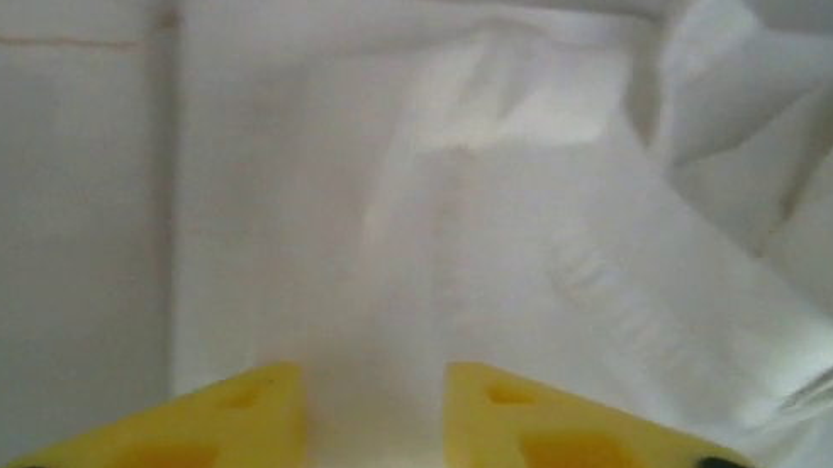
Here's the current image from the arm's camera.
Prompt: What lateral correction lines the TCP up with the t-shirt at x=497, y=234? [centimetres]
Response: That's 2.2 centimetres right.

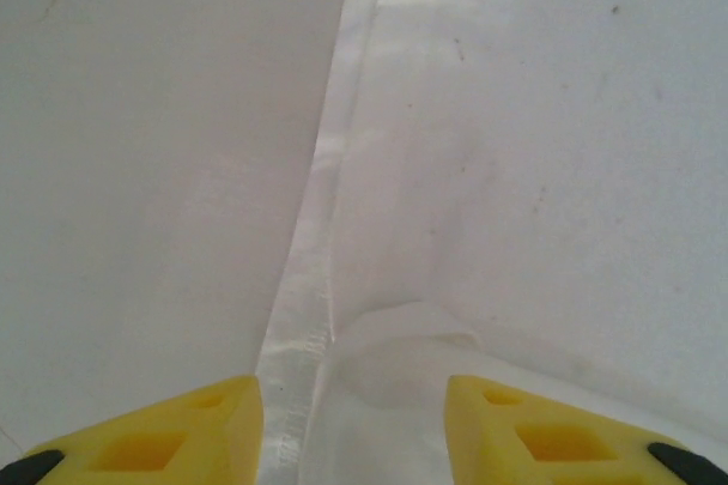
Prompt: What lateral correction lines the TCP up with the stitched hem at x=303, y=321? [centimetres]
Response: That's 1.5 centimetres left.

